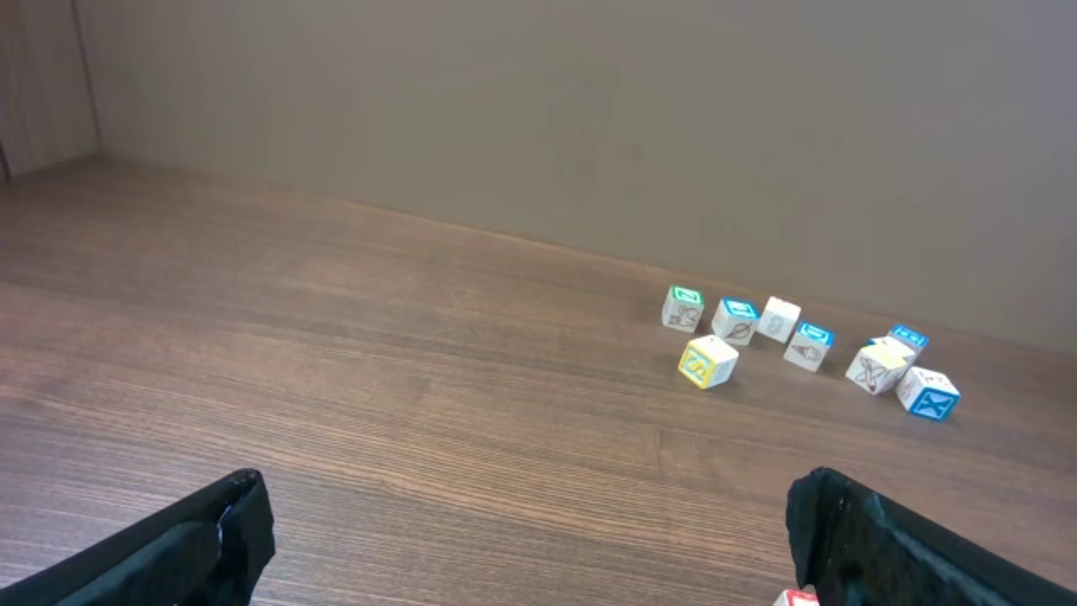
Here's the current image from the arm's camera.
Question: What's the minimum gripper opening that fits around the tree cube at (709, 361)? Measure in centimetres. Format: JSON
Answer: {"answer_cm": 4.1}

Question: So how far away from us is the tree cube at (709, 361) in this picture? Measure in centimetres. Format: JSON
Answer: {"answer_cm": 42.7}

